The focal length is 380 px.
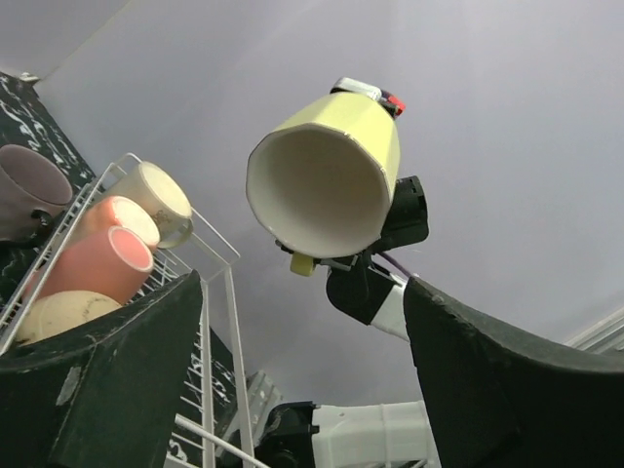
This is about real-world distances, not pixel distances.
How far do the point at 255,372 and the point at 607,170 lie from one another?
75.0 cm

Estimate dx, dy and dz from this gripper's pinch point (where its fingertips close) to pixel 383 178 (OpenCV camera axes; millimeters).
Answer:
(42, -48, 47)

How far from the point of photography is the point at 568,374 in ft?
0.18

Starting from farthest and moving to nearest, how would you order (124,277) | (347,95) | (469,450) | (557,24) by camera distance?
(557,24) > (124,277) > (347,95) > (469,450)

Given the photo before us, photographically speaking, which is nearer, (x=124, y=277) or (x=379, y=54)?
(x=124, y=277)

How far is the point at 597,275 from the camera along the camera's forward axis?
0.68 meters

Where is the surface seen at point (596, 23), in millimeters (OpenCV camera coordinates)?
(490, -358, 638)

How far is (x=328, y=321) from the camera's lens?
0.75 meters

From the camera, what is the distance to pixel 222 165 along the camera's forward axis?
0.74m

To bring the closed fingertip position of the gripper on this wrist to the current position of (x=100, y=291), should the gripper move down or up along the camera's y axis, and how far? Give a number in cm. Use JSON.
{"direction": "down", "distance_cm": 3.2}

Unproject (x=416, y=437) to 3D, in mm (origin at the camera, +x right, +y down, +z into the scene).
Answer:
(123, 220, 416)

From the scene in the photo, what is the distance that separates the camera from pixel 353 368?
2.472 ft

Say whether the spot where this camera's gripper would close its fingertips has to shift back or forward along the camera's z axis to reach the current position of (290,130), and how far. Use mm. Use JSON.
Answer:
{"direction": "forward", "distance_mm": 52}

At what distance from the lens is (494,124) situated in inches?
26.57

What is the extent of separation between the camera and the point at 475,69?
66.9 centimetres

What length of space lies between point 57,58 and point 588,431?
0.97m

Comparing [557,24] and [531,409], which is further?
[557,24]

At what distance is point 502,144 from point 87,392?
74.7 centimetres

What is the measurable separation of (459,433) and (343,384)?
0.71 meters

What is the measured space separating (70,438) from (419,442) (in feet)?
1.41

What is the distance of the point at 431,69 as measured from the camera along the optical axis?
0.68m

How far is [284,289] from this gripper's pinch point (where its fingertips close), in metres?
0.61

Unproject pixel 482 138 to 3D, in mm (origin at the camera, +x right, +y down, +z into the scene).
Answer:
(317, -175, 680)

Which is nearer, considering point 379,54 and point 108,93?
point 379,54

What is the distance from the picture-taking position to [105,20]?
756mm

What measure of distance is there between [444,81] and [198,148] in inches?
18.64

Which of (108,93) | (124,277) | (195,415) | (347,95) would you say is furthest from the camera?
(108,93)
